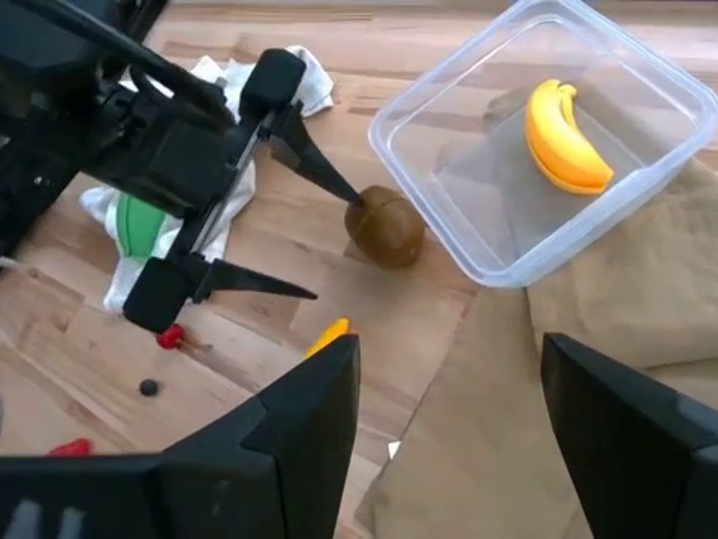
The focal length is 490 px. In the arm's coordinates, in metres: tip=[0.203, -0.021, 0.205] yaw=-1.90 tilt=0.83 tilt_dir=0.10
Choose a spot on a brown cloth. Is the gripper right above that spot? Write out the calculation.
Brown cloth: pixel (696, 294)
Spot straight below the gripper: (578, 425)
Gap right in the image: about 0.080 m
Gap up in the image: about 0.076 m
Image right, in the arm's axes = (cos(yaw), sin(yaw)) = (cos(-1.90), sin(-1.90)) = (-0.323, -0.946)
Image up, in the arm's axes = (-sin(yaw), cos(yaw)) = (0.946, -0.323)
Move = gap right * image right + gap up * image up = 0.080 * (-0.323, -0.946) + 0.076 * (0.946, -0.323) = (0.046, -0.100) m
New position = tip + move = (0.203, -0.021) + (0.046, -0.100) = (0.249, -0.121) m
Length of the move = sqrt(0.046^2 + (-0.100)^2) = 0.110 m
Lined up (within 0.02 m)? 0.110 >= 0.02, so no
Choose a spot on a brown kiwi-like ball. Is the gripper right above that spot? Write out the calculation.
Brown kiwi-like ball: pixel (383, 222)
Spot straight below the gripper: (578, 425)
Gap right in the image: about -0.114 m
Gap up in the image: about 0.141 m
Image right, in the arm's axes = (cos(yaw), sin(yaw)) = (cos(-1.90), sin(-1.90)) = (-0.323, -0.946)
Image up, in the arm's axes = (-sin(yaw), cos(yaw)) = (0.946, -0.323)
Move = gap right * image right + gap up * image up = -0.114 * (-0.323, -0.946) + 0.141 * (0.946, -0.323) = (0.170, 0.062) m
New position = tip + move = (0.203, -0.021) + (0.170, 0.062) = (0.373, 0.041) m
Length of the move = sqrt(0.170^2 + 0.062^2) = 0.181 m
Lined up (within 0.02 m)? 0.181 >= 0.02, so no
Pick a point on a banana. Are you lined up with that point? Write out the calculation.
Banana: pixel (570, 162)
Spot straight below the gripper: (578, 425)
Gap right in the image: about 0.019 m
Gap up in the image: about 0.168 m
Image right, in the arm's axes = (cos(yaw), sin(yaw)) = (cos(-1.90), sin(-1.90)) = (-0.323, -0.946)
Image up, in the arm's axes = (-sin(yaw), cos(yaw)) = (0.946, -0.323)
Move = gap right * image right + gap up * image up = 0.019 * (-0.323, -0.946) + 0.168 * (0.946, -0.323) = (0.153, -0.072) m
New position = tip + move = (0.203, -0.021) + (0.153, -0.072) = (0.356, -0.093) m
Length of the move = sqrt(0.153^2 + (-0.072)^2) = 0.169 m
Lined up (within 0.02 m)? 0.169 >= 0.02, so no
